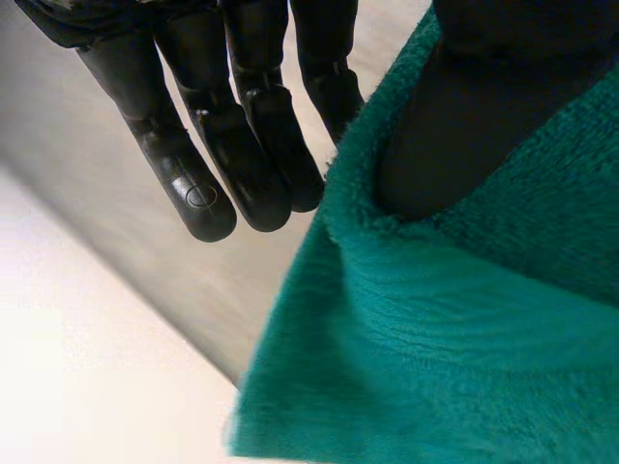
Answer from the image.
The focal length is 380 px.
Find the depth of the spot at pixel [147, 186].
In this image, the depth of the spot at pixel [147, 186] is roughly 27.5 inches.
The spot at pixel [64, 138] or the spot at pixel [239, 282], farther from camera?
Seen from the camera, of the spot at pixel [64, 138] and the spot at pixel [239, 282] the further one is the spot at pixel [64, 138].
The spot at pixel [35, 99] is less than 22 inches from camera, true? Write 1 for yes and 0 for no.
0
